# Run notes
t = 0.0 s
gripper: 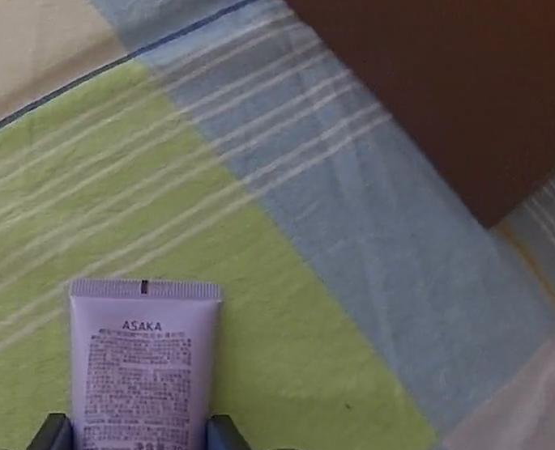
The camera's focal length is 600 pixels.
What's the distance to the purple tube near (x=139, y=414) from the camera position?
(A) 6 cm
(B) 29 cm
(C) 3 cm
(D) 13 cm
(D)
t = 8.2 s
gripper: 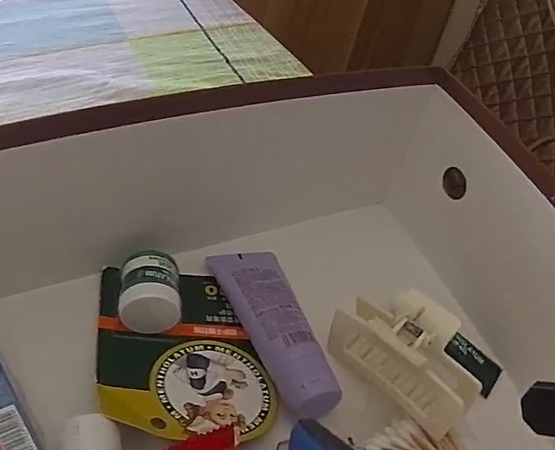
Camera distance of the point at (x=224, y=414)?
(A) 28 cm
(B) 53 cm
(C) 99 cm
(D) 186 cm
(A)
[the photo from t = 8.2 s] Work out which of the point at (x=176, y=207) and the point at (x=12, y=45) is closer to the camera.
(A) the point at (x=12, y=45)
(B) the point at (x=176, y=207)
(B)
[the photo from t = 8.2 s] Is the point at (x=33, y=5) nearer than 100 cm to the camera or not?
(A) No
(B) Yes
(B)
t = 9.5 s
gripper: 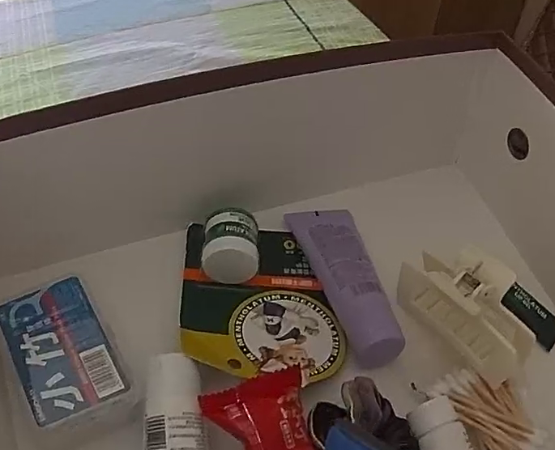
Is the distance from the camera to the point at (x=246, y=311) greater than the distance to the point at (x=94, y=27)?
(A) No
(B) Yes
(A)
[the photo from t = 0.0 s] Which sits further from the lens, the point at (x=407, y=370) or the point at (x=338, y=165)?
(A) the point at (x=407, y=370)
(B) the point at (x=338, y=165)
(B)
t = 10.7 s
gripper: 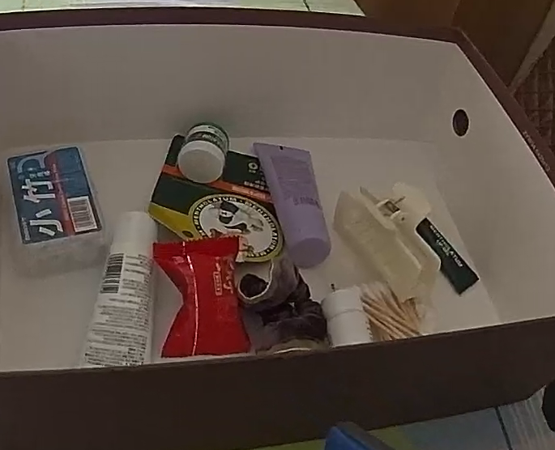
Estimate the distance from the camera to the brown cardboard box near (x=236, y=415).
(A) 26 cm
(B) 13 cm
(A)
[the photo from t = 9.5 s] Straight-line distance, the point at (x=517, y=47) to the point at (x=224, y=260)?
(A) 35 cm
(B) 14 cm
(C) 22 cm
(C)
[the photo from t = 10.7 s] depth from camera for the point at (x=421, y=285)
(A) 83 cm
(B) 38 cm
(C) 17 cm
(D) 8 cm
(B)
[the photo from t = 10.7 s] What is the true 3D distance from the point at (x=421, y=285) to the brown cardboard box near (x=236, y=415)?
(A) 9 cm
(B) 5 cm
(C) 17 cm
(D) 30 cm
(C)
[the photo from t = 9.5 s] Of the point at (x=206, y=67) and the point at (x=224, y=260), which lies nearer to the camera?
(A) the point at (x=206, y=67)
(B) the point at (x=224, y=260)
(B)
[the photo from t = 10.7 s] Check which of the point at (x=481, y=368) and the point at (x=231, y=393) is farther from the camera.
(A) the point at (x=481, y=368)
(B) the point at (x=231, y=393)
(A)
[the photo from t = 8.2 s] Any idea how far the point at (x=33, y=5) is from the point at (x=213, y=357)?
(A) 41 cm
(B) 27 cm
(A)
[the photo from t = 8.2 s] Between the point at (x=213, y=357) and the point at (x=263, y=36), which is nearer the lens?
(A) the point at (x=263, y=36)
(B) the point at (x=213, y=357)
(B)
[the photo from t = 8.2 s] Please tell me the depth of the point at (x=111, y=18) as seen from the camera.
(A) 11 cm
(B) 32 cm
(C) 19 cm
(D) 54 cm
(D)
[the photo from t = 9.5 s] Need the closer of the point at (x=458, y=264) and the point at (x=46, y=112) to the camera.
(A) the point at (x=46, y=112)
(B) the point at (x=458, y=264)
(A)
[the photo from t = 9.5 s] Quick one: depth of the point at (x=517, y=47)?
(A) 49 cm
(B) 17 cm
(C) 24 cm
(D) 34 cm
(D)
